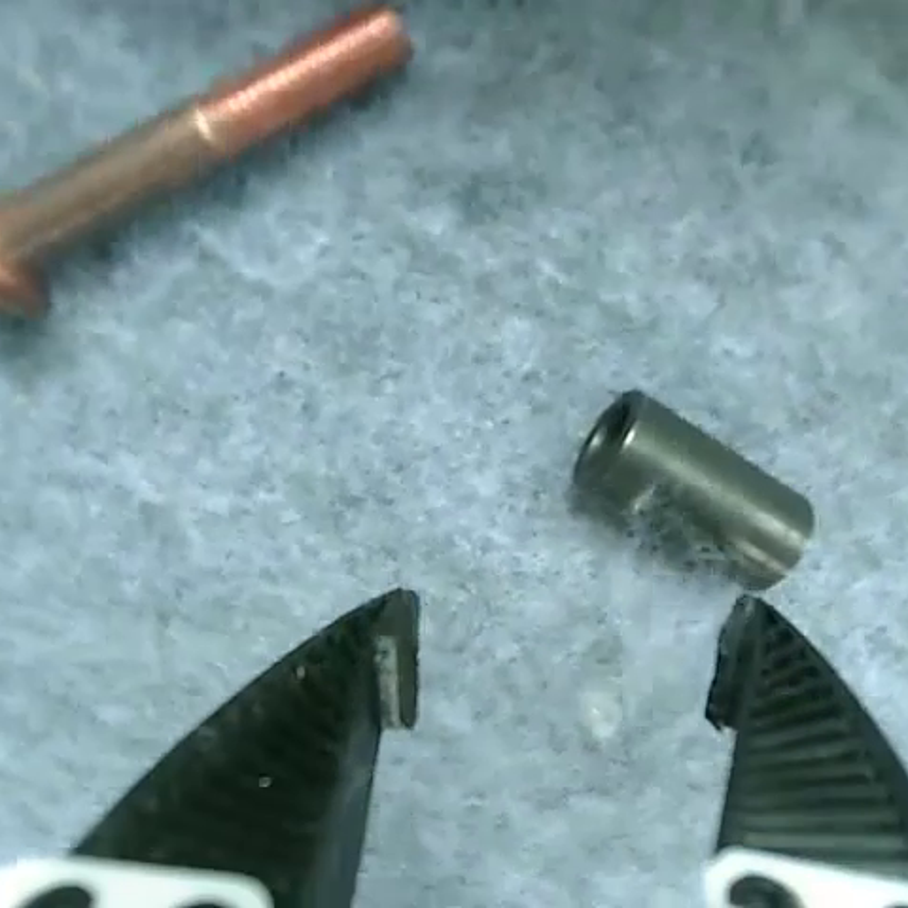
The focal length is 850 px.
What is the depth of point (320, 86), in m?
0.11
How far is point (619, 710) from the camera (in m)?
0.16
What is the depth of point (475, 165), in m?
0.12
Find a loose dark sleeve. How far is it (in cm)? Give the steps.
Position in the image: (693, 494)
Edges: (586, 439), (806, 544)
Size in pixels = √((806 - 586)² + (544 - 439)²) = 244 px
Physical size ≈ 3.8 cm
Distance = focal length × physical size / size in pixels = 850 × 3.8 / 244 = 13.2 cm
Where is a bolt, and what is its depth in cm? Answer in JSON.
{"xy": [152, 163], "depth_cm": 11.5}
